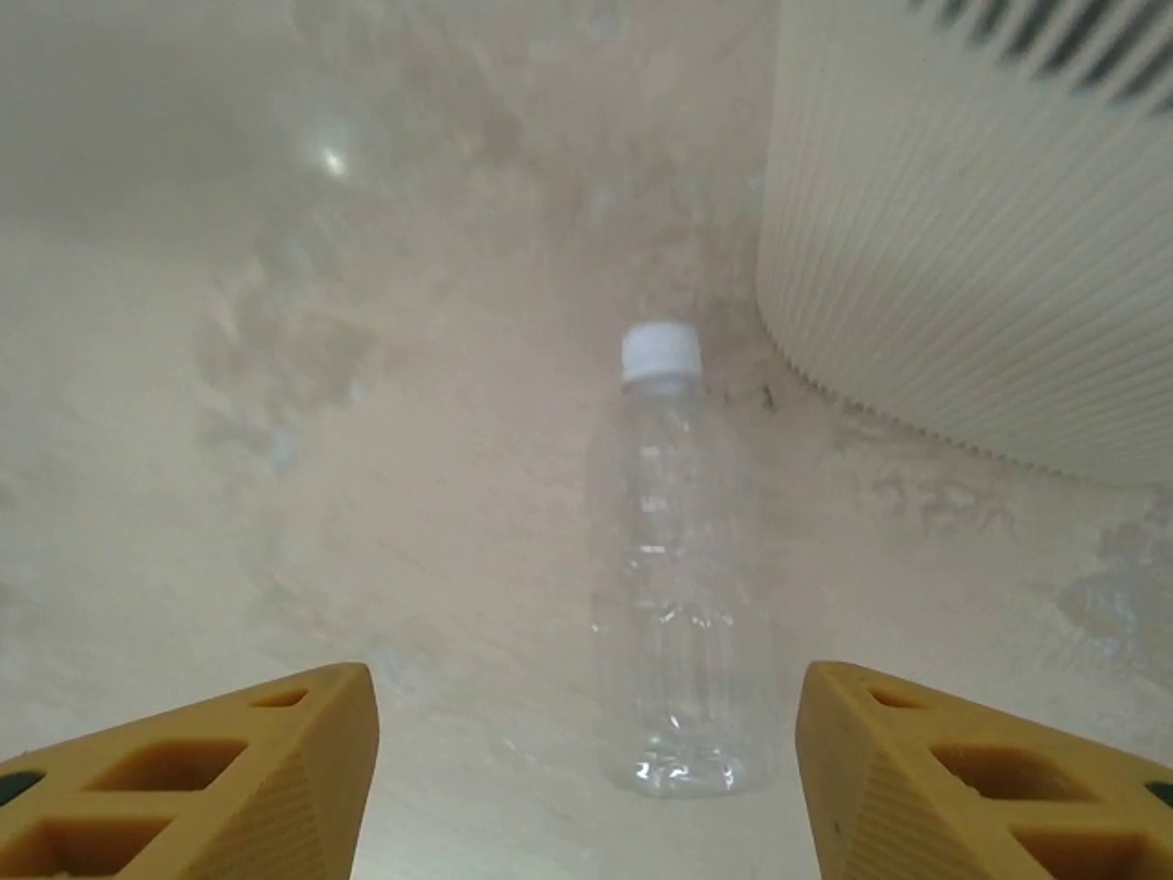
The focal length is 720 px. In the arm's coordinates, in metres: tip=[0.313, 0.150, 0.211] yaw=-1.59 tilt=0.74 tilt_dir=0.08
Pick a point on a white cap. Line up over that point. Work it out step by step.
White cap: pixel (662, 347)
Spot straight below the gripper: (632, 658)
Offset right in the image ≈ 0.013 m
Offset up in the image ≈ 0.110 m
Image right, in the arm's axes = (cos(yaw), sin(yaw)) = (cos(-1.59), sin(-1.59)) = (-0.019, -1.000)
Image up, in the arm's axes = (-sin(yaw), cos(yaw)) = (1.000, -0.019)
Move = offset right * image right + offset up * image up = 0.013 * (-0.019, -1.000) + 0.110 * (1.000, -0.019) = (0.110, -0.015) m
Target = tip + move = (0.313, 0.150) + (0.110, -0.015) = (0.423, 0.135) m
Length of the move = sqrt(0.110^2 + (-0.015)^2) = 0.111 m
Already lined up (within 0.02 m)? 0.111 >= 0.02, so no
